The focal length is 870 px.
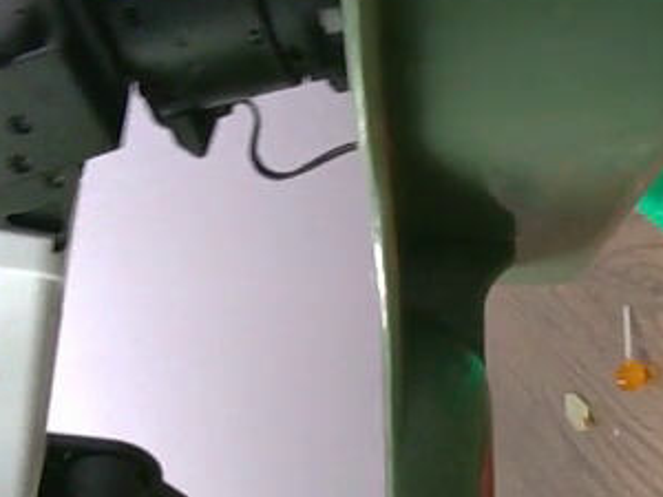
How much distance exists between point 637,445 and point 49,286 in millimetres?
272

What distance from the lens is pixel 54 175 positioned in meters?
0.30

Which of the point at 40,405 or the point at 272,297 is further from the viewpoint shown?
the point at 272,297

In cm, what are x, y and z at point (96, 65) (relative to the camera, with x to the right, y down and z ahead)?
(-7.2, -5.5, 28.4)

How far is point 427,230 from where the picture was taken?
0.277 feet

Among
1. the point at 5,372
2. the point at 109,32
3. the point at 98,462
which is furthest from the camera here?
the point at 98,462

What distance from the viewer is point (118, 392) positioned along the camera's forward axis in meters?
0.85

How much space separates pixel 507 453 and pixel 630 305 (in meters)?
0.27

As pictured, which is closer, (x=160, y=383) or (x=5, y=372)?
(x=5, y=372)

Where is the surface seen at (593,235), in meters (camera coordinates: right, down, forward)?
(0.028, -0.001, 0.090)

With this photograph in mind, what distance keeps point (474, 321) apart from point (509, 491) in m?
0.60

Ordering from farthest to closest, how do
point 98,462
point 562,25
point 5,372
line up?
point 98,462 > point 5,372 > point 562,25

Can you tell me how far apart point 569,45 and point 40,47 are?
23.8 centimetres

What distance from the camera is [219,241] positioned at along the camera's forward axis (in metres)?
0.83

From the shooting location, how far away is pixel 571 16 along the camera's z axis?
0.07 metres

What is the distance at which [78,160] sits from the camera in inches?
11.58

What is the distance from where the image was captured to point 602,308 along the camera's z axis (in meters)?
0.44

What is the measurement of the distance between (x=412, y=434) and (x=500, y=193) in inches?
0.93

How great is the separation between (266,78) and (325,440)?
0.64 meters

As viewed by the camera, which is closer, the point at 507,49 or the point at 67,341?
the point at 507,49

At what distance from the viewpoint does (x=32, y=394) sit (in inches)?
14.30

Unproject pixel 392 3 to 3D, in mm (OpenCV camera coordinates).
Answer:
(5, -19, 69)

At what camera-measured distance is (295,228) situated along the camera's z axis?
83.7 centimetres
